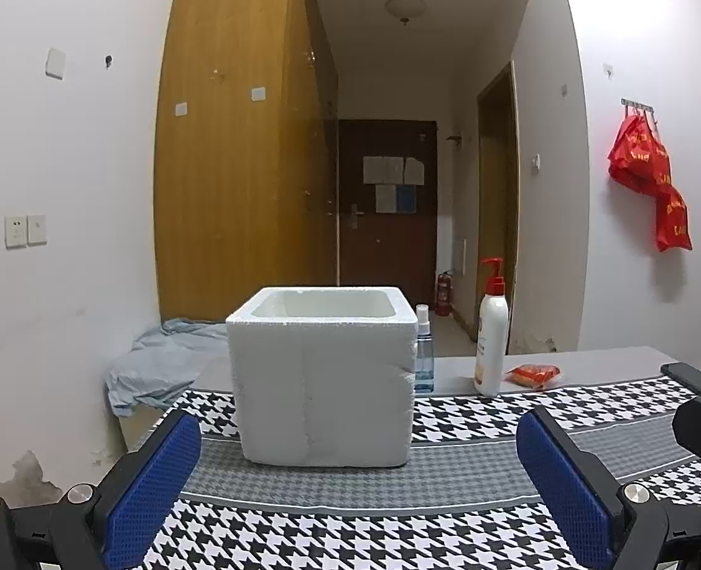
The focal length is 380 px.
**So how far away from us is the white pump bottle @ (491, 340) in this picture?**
Approx. 19.9 in.

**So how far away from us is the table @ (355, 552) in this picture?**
Approx. 9.9 in.

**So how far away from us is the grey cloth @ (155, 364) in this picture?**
Approx. 48.5 in.

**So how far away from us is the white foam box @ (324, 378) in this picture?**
Approx. 13.7 in.

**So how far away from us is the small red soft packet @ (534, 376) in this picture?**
Approx. 21.0 in.

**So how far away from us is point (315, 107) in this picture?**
Approx. 92.0 in.

